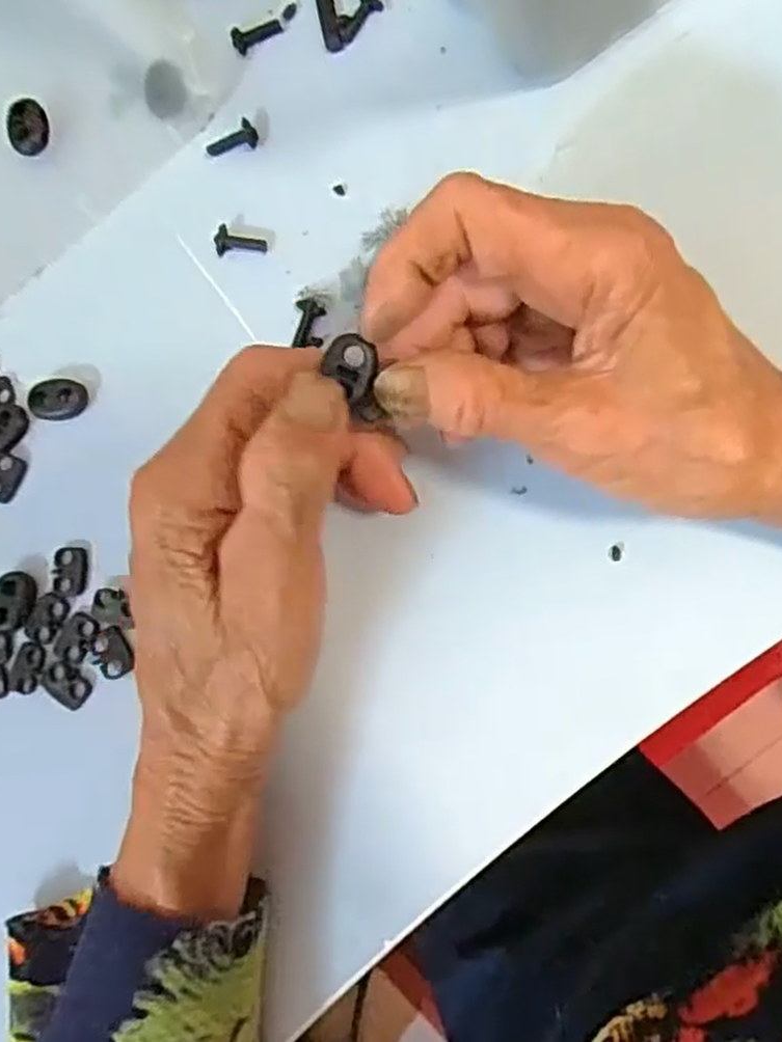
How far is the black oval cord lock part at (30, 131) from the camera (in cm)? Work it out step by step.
Endpoints: (27, 97), (27, 157)
Actual span ≈ 2.3 cm
Span in the image = 157 − 97 = 60 px
Focal length ≈ 780 px
Distance from the camera = focal length × actual span / span in the image = 780 × 2.3 / 60 = 29.9 cm
